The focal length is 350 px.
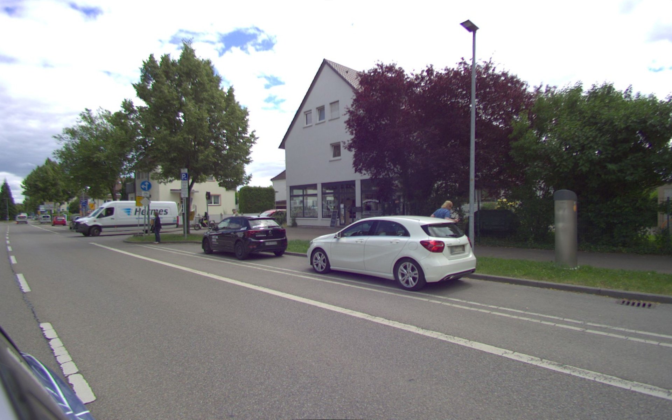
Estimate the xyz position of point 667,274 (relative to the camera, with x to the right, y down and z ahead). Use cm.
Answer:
(694, 131, 719)

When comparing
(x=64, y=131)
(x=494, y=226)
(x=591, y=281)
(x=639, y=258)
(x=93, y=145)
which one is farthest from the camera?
(x=64, y=131)

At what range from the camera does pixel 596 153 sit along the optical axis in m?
9.49

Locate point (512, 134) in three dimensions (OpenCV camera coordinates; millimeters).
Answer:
(6107, -2425, 11759)

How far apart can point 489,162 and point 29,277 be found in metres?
13.8

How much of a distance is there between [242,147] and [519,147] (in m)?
15.0

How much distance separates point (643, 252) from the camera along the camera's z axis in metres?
9.54

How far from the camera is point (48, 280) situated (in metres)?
8.38

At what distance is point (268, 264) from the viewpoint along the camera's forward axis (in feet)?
34.7

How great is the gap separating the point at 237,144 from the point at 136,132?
6.40 m

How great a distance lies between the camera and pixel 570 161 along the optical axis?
999 cm

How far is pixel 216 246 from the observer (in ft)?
41.6

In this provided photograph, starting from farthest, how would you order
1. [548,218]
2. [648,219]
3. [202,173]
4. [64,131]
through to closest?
1. [64,131]
2. [202,173]
3. [548,218]
4. [648,219]

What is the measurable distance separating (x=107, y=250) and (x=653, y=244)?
19.9 m

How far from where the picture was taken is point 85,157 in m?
33.0

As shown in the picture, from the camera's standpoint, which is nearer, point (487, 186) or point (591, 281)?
point (591, 281)

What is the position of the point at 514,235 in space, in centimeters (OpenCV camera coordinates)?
(761, 108, 1444)

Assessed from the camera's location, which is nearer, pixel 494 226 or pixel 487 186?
pixel 487 186

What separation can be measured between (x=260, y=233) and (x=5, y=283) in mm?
6245

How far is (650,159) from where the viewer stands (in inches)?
374

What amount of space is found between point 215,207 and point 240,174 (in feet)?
73.4

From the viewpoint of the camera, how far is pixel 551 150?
34.0 feet

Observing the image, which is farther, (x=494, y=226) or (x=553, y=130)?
(x=494, y=226)
